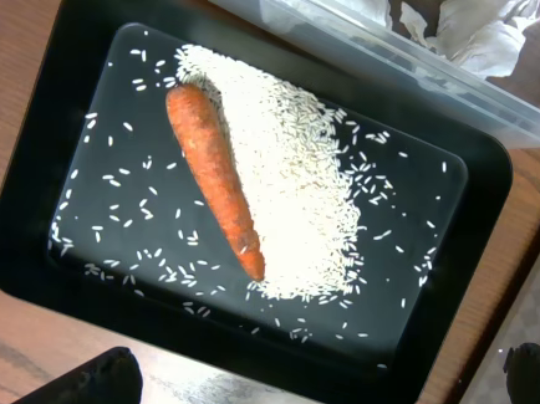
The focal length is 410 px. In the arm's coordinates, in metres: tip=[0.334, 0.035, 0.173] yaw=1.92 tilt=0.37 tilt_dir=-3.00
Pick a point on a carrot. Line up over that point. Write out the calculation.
Carrot: at (190, 111)
Spot straight below the gripper: (297, 250)
Offset right in the image ≈ -0.063 m
Offset up in the image ≈ 0.087 m
Image right, in the arm's axes = (cos(yaw), sin(yaw)) = (cos(1.92), sin(1.92)) = (-0.342, 0.940)
Image up, in the arm's axes = (-sin(yaw), cos(yaw)) = (-0.940, -0.342)
Move = offset right × image right + offset up × image up = -0.063 × (-0.342, 0.940) + 0.087 × (-0.940, -0.342) = (-0.060, -0.089) m
New position = tip + move = (0.334, 0.035) + (-0.060, -0.089) = (0.274, -0.054) m
Length of the move = √((-0.060)² + (-0.089)²) = 0.107 m
Lined up already (within 0.02 m)? 0.107 ≥ 0.02, so no
